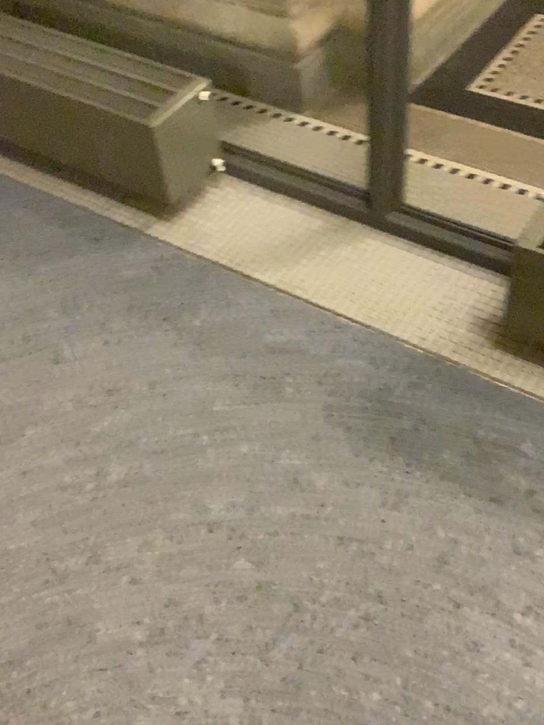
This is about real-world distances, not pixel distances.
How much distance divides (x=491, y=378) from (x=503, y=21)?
4.68ft

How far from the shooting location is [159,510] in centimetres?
156

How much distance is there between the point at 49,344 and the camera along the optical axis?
184cm

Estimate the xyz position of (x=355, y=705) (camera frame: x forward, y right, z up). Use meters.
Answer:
(1.31, 0.12, -0.49)

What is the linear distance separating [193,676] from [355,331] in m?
0.74

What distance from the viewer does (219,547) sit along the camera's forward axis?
4.92 feet

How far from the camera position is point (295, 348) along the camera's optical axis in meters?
1.78

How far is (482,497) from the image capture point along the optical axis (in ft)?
4.97

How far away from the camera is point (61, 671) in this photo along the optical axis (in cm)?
138

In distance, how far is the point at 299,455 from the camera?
5.28 ft

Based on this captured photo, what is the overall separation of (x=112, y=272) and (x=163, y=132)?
12.8 inches

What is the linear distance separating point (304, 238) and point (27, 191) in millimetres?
707

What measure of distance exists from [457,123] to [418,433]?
3.37 ft

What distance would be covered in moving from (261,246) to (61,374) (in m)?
0.52

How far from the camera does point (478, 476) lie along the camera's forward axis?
1544 millimetres

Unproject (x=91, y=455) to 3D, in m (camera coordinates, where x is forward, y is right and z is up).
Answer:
(1.65, -0.33, -0.17)

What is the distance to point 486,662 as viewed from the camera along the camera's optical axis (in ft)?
4.36

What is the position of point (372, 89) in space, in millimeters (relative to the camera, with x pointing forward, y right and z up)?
(1751, 198, 540)
